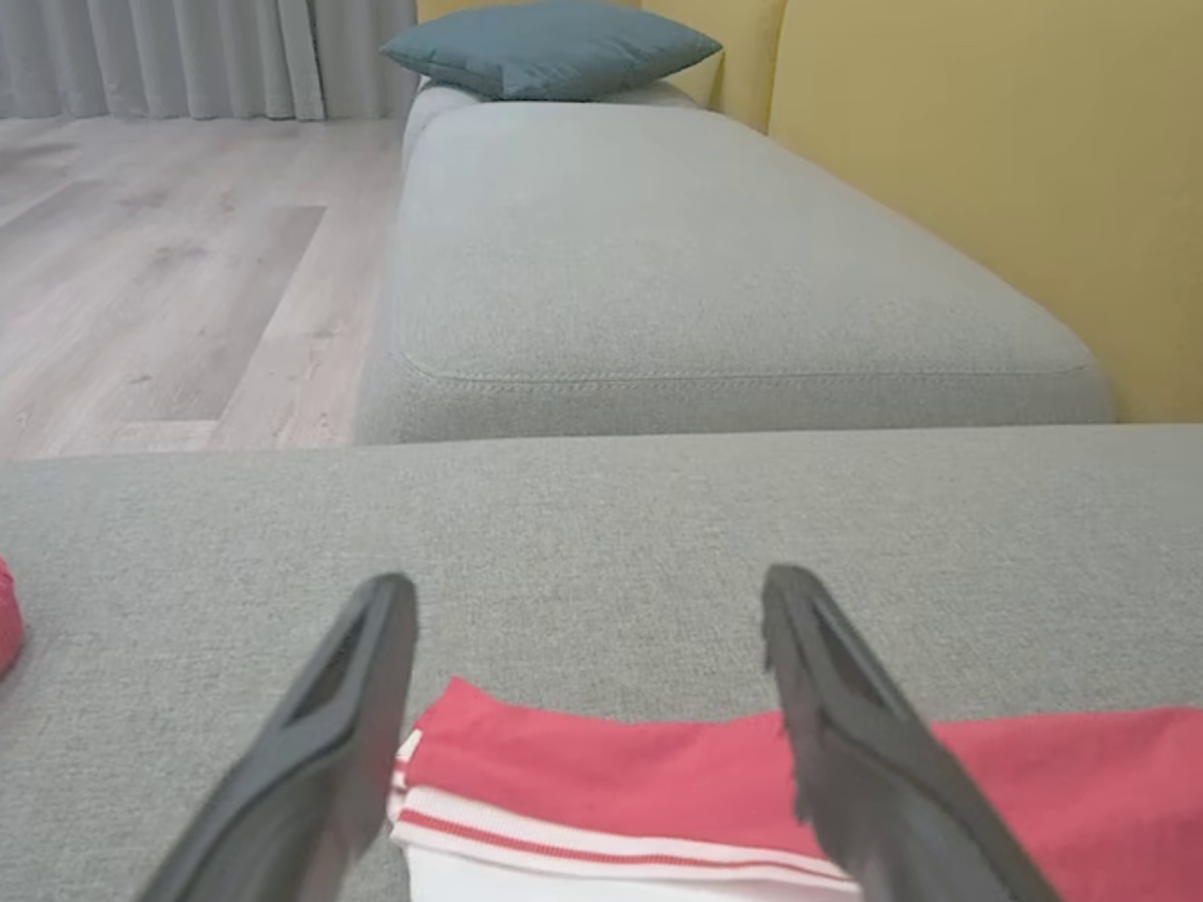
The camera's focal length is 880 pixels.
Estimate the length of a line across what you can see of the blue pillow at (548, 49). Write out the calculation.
True span ≈ 65.2 cm
Edge pixels: (382, 49), (719, 49)
Span in the image = 719 − 382 = 337 px
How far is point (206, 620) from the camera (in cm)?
29.8
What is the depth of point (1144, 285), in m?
0.674
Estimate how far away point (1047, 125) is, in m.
0.784
